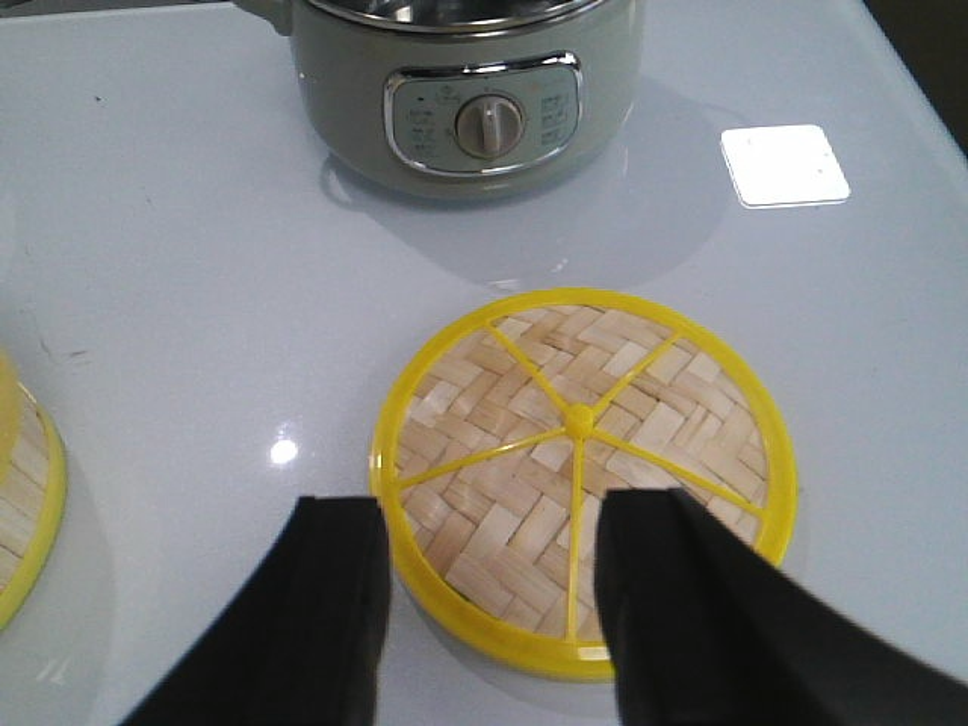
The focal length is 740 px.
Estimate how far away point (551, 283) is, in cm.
49.0
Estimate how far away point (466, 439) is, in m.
0.388
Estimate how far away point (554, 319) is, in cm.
43.9
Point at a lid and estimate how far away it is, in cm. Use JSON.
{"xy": [552, 400], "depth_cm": 39.1}
